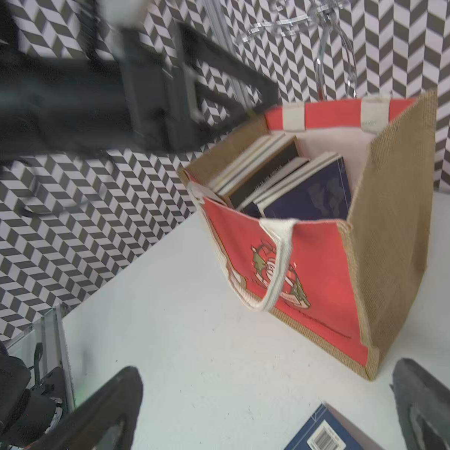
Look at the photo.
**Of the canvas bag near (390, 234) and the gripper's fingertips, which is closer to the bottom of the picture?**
the gripper's fingertips

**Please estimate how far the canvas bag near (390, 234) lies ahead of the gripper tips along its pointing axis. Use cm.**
approximately 14.6 cm

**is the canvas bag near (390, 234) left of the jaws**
nope

